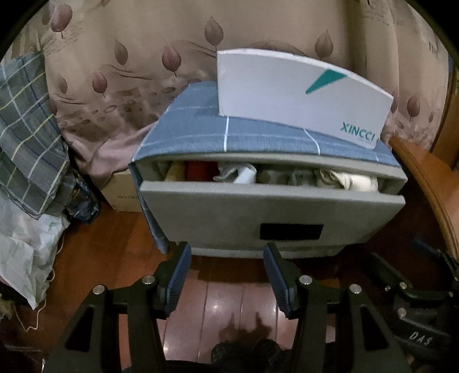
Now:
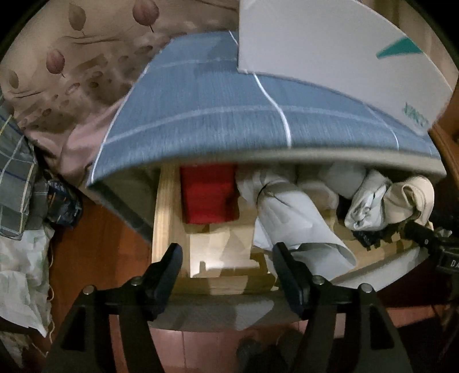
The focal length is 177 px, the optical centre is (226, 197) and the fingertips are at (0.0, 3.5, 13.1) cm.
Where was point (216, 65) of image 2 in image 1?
[208, 111]
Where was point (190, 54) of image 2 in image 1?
[197, 101]
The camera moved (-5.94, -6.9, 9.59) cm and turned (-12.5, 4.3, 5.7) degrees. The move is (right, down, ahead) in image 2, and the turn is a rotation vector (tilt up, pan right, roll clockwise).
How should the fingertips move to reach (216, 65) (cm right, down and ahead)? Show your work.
Same point in image 1: (208, 111)
Lens distortion: too large to triangulate
Depth ~ 14.7 cm
Right of the camera ~ -1.1 cm
Down from the camera ~ -13.9 cm
From the fingertips = (right, down, depth) - fingertips = (-1.1, -13.9, 14.7) - (0.0, 3.5, 13.1) = (-1.1, -17.4, 1.6) cm
Would closing now pinch that exact spot? no
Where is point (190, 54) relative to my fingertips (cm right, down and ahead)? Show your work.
Same point in image 1: (197, 101)
Lens distortion: large, but it mostly cancels out here
Without the rotation = (197, 101) rotated by (12.5, -4.3, -5.7) degrees = (164, 46)
Shift in x = 164 - 190 = -26 px
Pixels from centre = 164 - 226 = -62 px
Depth = (focal length * move right - pixels from centre * move ahead) / shift = (177 * (-5.94) - (-62) * 9.59) / (-26) = (-1051.38 - (-594.58)) / (-26) = -456.8 / (-26) = 17.6 cm
Right of the camera ~ -4.8 cm
Down from the camera ~ -19.2 cm
From the fingertips = (right, down, depth) - fingertips = (-4.8, -19.2, 17.6) - (0.0, 3.5, 13.1) = (-4.8, -22.7, 4.5) cm
Would closing now pinch that exact spot? no
